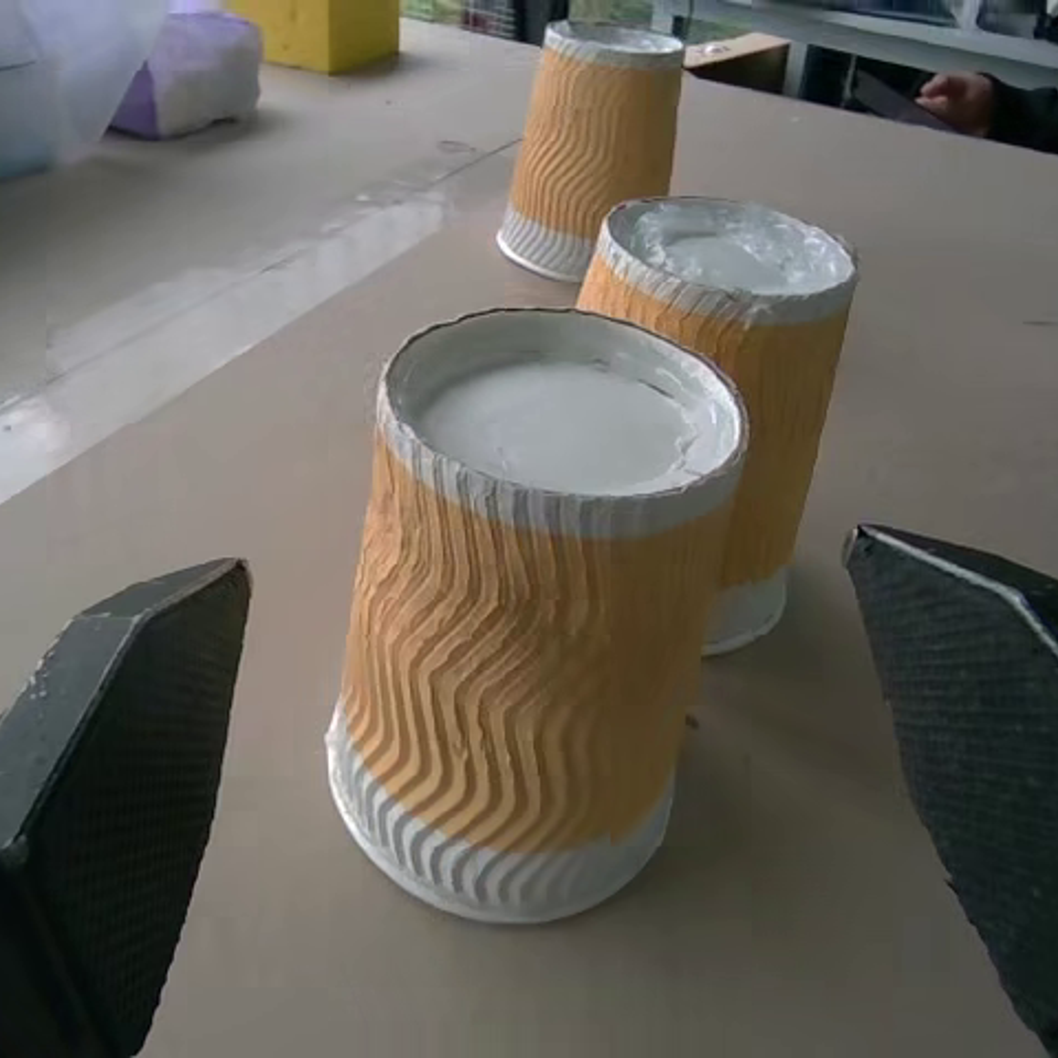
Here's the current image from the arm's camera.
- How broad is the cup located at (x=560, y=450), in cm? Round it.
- Approx. 5cm.
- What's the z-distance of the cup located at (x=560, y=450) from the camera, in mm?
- Approx. 122mm.
